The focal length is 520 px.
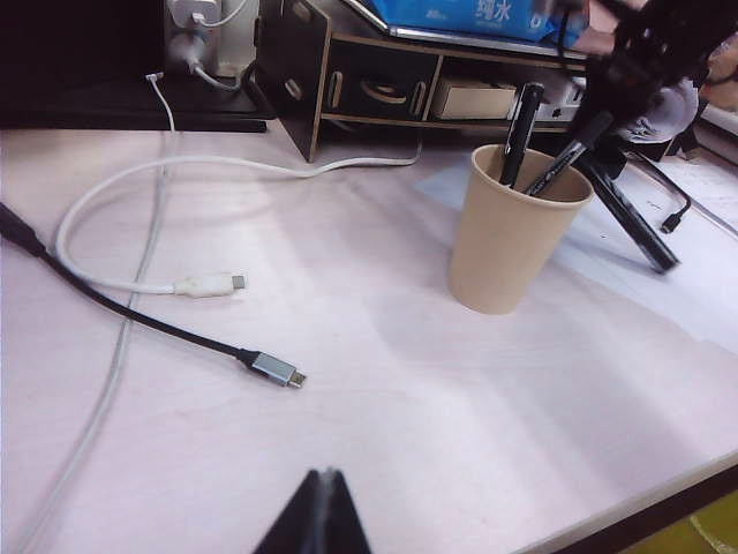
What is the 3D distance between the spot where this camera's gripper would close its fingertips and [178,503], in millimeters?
147

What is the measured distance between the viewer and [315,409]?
0.26 meters

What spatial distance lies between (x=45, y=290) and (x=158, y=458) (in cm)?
12.8

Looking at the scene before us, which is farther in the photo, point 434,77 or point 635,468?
point 434,77

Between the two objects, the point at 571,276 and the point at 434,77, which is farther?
the point at 434,77

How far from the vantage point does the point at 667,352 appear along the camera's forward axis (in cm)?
36.0

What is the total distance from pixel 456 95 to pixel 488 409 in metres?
0.32

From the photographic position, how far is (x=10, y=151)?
38.6 centimetres

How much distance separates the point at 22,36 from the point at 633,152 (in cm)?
64.9

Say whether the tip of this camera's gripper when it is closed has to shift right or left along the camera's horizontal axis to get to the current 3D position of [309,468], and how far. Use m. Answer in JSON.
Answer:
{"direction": "left", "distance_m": 0.022}

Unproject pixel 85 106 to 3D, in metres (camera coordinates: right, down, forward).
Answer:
(-0.246, -0.144, 0.442)

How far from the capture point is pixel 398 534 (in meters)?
0.22

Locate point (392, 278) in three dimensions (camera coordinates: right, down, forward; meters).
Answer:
(0.010, 0.000, 0.361)

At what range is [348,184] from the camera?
1.501 feet

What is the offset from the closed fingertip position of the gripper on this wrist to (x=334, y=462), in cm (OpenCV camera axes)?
(-1.1, 4.6, 14.6)

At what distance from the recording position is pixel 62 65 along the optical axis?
421mm

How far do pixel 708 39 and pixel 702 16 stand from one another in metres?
0.01

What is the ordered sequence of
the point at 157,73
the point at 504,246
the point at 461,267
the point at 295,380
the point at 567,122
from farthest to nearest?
1. the point at 567,122
2. the point at 157,73
3. the point at 461,267
4. the point at 504,246
5. the point at 295,380

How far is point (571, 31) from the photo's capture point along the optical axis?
50.2 centimetres

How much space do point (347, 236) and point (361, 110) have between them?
5.28 inches

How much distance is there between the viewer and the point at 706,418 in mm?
316

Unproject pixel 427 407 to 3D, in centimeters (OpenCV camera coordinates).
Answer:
(2.6, 6.9, 27.7)

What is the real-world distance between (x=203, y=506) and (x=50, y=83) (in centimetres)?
38.3

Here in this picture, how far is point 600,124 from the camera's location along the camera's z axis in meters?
0.36

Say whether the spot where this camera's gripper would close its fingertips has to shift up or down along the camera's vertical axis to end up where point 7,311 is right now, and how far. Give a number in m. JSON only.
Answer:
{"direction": "up", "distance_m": 0.021}

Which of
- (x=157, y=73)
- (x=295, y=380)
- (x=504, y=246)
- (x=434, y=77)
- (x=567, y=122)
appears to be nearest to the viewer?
(x=295, y=380)

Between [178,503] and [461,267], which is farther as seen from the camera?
[461,267]
